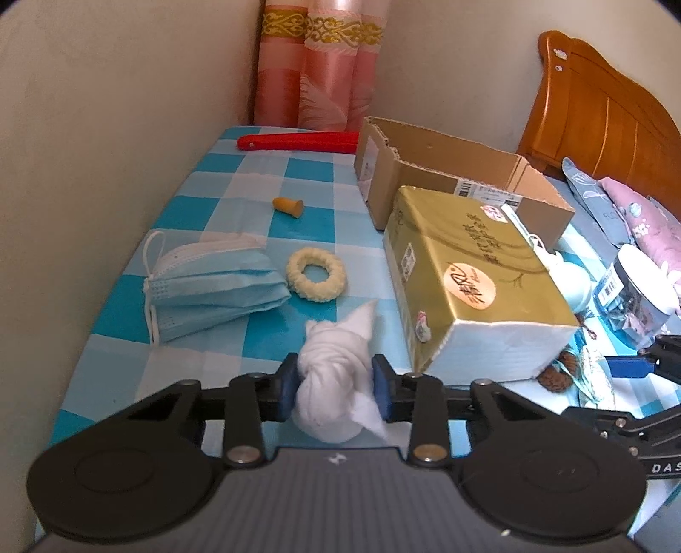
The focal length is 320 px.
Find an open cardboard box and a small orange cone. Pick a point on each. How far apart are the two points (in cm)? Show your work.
Open cardboard box: at (447, 178), depth ≈ 23.4 cm
Small orange cone: at (289, 207), depth ≈ 26.7 cm
Offset across the image ≈ 13.1 cm
Depth offset = 26.7 - 23.4 = 3.3 cm
Distance = √(offset across the image² + depth offset²) = √(13.1² + 3.3²) = 13.5 cm
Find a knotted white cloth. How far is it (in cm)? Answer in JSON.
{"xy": [336, 374], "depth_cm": 11.7}
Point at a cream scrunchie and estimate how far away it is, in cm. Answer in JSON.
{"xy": [316, 275], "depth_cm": 22.2}
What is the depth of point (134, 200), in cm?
20.3
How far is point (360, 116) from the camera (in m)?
0.59
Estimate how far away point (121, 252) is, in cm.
19.4
